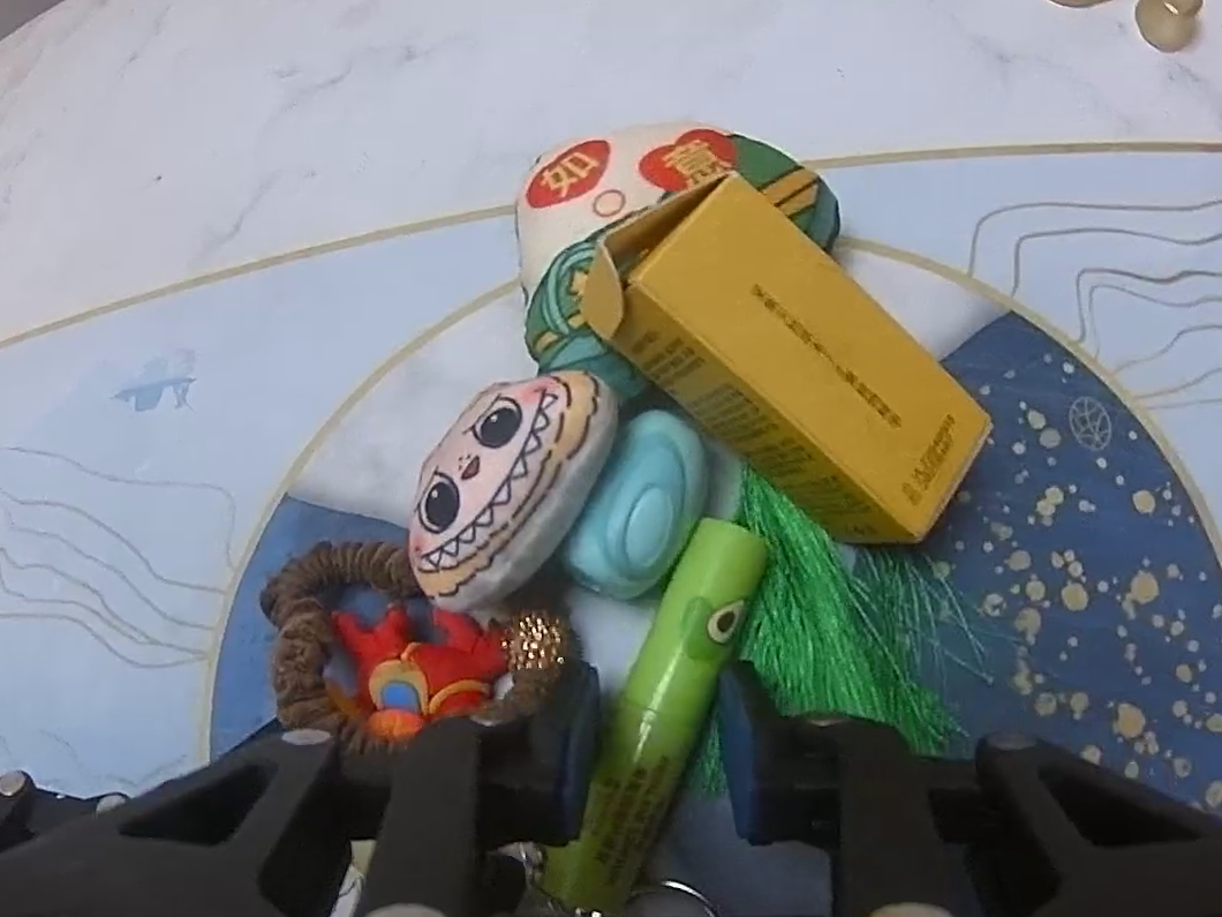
Question: Would the green tassel mostly fit inside a crop of the image's left half?
Answer: no

Question: If the image were rotated by four quarter turns, would the green tassel sit on the left or right?
Answer: right

